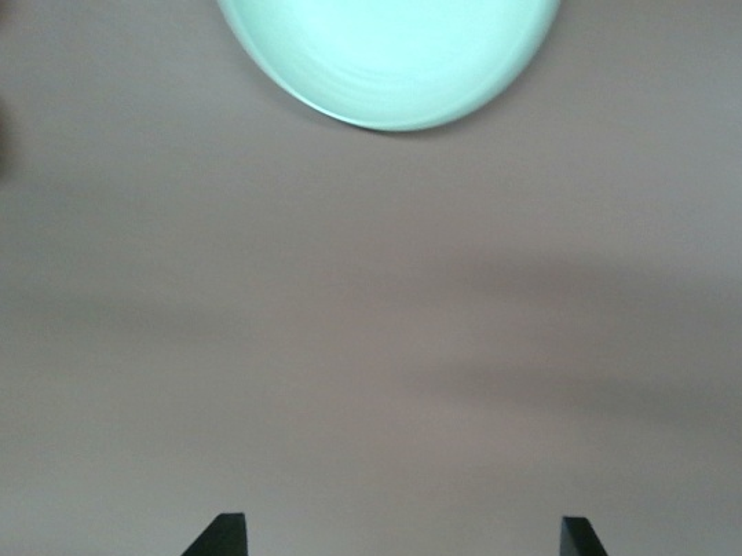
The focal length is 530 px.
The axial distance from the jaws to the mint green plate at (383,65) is 0.24 meters.
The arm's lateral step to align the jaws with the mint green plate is 0.03 meters to the left.
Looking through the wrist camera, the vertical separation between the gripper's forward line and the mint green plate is 0.22 meters up.
